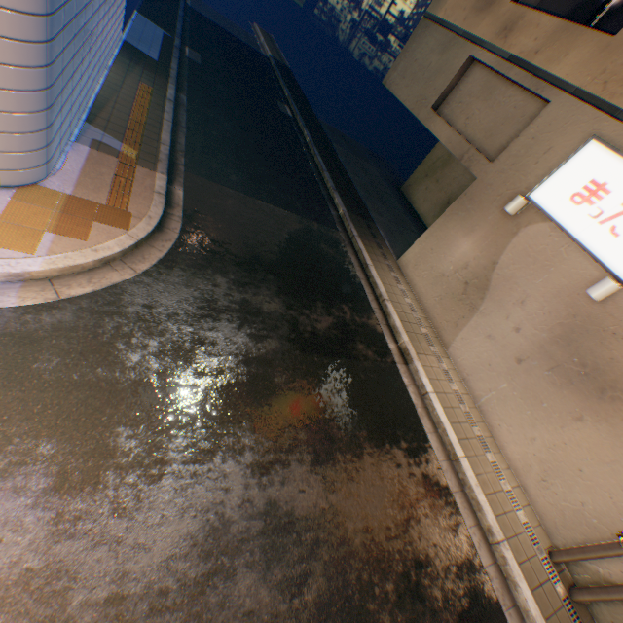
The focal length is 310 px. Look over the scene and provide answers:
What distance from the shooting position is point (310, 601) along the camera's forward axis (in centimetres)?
358

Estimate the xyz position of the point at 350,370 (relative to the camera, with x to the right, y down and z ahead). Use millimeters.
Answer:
(807, 1205, 6375)

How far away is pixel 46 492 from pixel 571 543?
8328mm

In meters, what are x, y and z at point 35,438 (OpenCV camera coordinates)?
(-2.84, 1.31, 3.20)

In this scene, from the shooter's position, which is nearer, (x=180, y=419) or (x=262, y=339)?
(x=180, y=419)

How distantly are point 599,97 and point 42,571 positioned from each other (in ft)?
37.8

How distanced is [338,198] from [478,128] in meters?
4.74

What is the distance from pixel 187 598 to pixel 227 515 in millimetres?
771

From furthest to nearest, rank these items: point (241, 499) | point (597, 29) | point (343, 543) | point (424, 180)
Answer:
point (424, 180), point (597, 29), point (343, 543), point (241, 499)

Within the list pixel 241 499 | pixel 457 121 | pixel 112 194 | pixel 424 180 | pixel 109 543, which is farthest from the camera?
pixel 424 180

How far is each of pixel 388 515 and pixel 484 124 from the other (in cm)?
1037

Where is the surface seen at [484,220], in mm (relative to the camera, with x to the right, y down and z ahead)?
(4602, -2424, 8297)

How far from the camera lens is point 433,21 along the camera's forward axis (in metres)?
11.2

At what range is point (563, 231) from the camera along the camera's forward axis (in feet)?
21.5

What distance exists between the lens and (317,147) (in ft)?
46.4

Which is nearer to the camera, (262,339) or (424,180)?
(262,339)

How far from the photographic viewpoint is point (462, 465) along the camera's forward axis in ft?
19.9

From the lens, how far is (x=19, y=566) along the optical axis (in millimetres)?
2652

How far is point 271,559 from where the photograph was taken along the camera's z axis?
3635mm

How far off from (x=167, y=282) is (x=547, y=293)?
7.75 meters

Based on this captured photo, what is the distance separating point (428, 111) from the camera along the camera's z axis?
34.9 ft

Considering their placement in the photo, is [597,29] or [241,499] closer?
[241,499]

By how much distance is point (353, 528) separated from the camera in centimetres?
438
